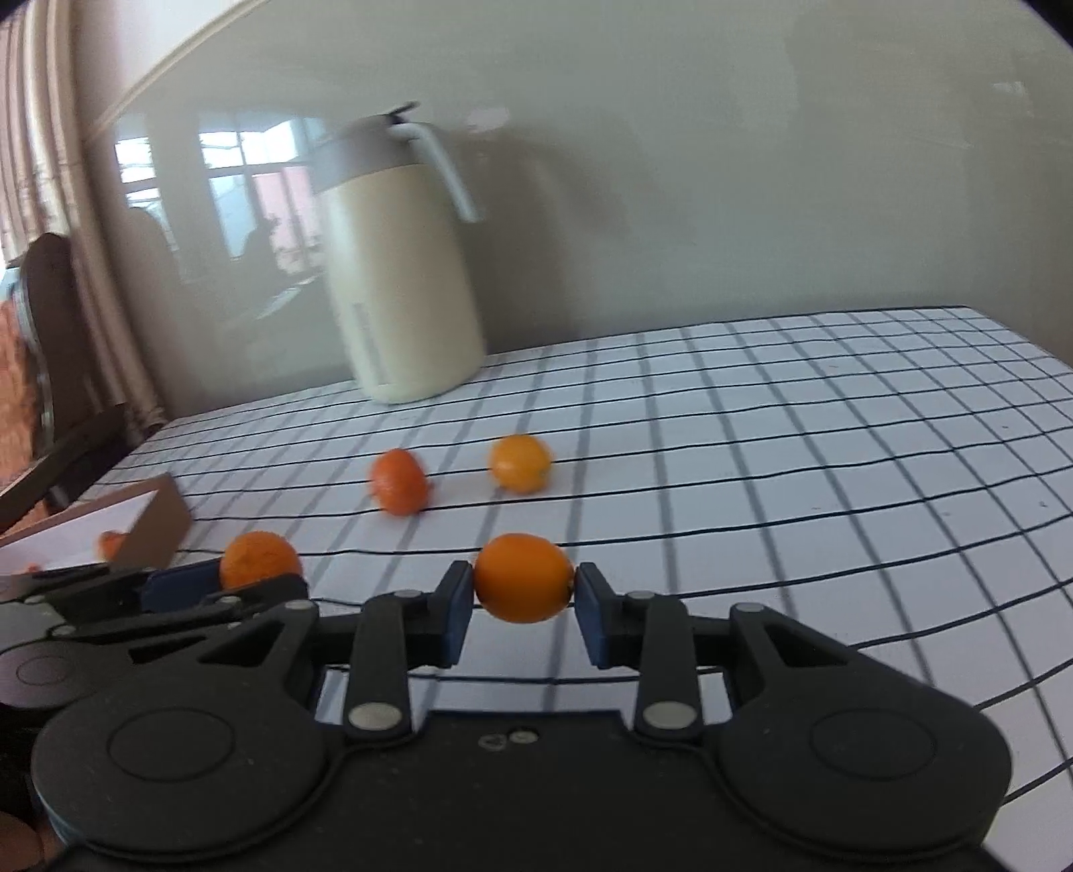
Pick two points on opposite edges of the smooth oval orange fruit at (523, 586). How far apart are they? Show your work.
Physical size ≈ 2.6 cm
Edges: (523, 533), (523, 622)
Size in pixels = 622 - 533 = 89 px
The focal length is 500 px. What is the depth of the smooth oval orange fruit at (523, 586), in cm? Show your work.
Distance from the camera = focal length × physical size / size in pixels = 500 × 2.6 / 89 = 14.6 cm
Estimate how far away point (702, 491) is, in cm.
25.5
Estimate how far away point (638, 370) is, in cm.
41.6
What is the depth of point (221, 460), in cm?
45.6
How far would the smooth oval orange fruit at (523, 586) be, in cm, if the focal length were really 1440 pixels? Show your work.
Distance from the camera = focal length × physical size / size in pixels = 1440 × 2.6 / 89 = 42.1 cm
